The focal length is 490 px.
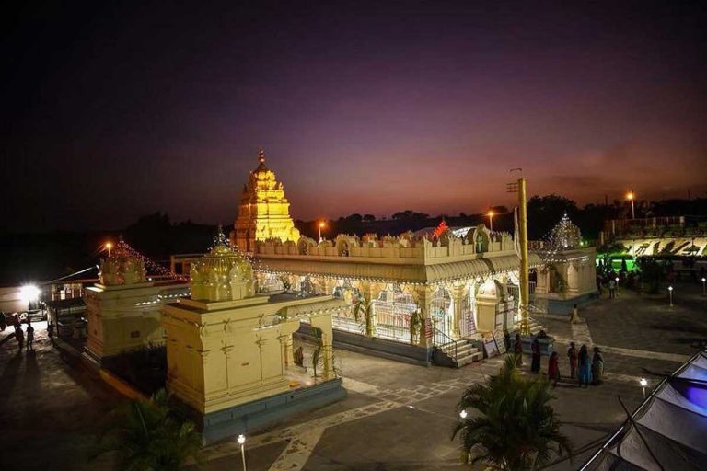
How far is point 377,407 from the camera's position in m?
13.6

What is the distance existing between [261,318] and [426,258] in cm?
746

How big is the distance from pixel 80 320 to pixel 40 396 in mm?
9427

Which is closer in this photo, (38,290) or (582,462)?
(582,462)

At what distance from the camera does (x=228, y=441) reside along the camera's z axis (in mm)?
11914

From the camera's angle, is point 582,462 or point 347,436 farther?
point 347,436

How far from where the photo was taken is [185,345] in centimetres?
1298

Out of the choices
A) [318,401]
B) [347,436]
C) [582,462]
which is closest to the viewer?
[582,462]

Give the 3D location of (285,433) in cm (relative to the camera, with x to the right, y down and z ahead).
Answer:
(-168, 492, 1208)

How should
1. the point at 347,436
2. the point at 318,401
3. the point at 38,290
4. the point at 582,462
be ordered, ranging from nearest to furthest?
the point at 582,462
the point at 347,436
the point at 318,401
the point at 38,290

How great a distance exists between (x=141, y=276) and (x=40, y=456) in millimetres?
8983

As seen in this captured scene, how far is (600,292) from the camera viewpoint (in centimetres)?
3073

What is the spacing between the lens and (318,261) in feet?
74.6

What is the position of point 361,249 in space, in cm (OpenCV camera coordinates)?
(33, 61, 2067)

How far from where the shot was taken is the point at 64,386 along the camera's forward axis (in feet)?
54.7

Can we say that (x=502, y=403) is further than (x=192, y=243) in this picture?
No

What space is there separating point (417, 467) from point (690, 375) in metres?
5.34

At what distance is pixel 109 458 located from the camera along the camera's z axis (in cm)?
1108

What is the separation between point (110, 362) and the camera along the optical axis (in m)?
17.7

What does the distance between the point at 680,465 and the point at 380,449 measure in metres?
6.30

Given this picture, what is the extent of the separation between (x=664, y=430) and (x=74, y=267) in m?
47.4

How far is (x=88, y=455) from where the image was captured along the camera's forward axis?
325 inches

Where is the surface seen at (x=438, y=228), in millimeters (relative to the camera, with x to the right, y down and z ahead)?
(4702, -381, 26906)
